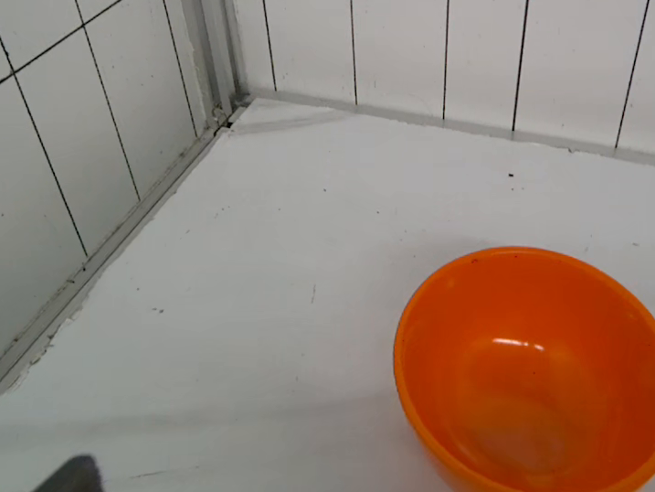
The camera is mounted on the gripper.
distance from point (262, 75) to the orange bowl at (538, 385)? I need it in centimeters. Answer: My estimate is 34.3 cm.
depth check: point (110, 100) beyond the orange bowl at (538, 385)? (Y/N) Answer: Y
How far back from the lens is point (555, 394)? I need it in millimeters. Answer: It's about 289 mm away.
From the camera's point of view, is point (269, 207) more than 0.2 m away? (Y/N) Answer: Y
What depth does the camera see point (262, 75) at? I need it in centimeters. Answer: About 52.7 cm from the camera.
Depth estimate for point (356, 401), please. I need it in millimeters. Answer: 315 mm or so.
